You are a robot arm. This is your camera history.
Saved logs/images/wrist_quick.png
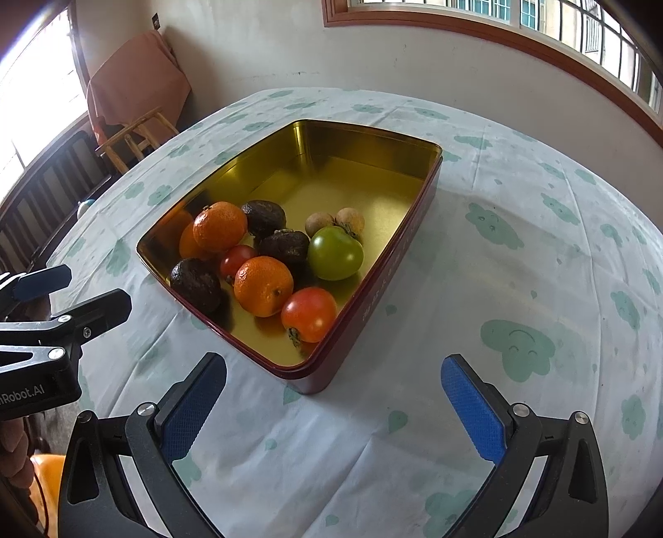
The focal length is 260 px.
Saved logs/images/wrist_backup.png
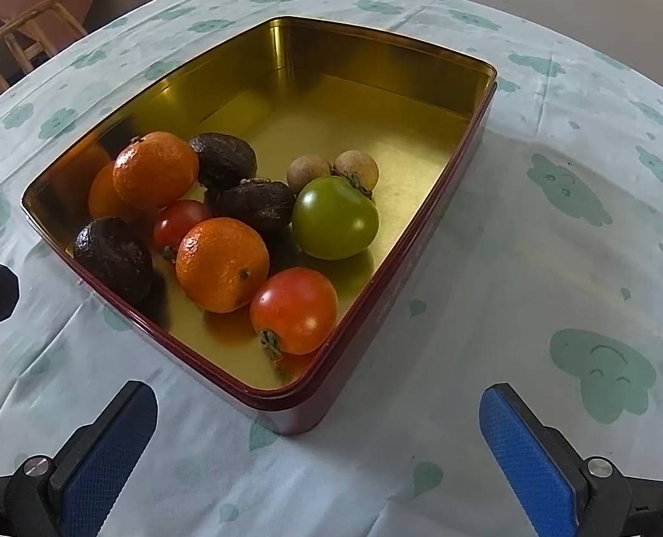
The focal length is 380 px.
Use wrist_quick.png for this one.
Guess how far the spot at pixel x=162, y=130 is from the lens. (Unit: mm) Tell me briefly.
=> It's roughly 1387 millimeters from the lens.
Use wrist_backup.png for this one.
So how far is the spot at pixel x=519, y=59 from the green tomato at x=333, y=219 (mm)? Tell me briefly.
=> Best guess: 324 millimeters.
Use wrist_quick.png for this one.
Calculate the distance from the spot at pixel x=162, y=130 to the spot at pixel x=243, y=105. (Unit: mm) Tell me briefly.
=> It comes to 1554 millimeters.
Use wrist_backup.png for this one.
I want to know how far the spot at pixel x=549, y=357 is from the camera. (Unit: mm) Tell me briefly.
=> Estimated at 149 millimeters.
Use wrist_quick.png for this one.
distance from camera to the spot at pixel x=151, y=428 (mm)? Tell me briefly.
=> Approximately 54 millimeters.
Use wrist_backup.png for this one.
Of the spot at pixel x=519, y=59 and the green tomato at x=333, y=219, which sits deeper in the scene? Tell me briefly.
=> My answer is the spot at pixel x=519, y=59.
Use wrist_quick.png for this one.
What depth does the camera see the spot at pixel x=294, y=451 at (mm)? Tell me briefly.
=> I'd estimate 119 millimeters.
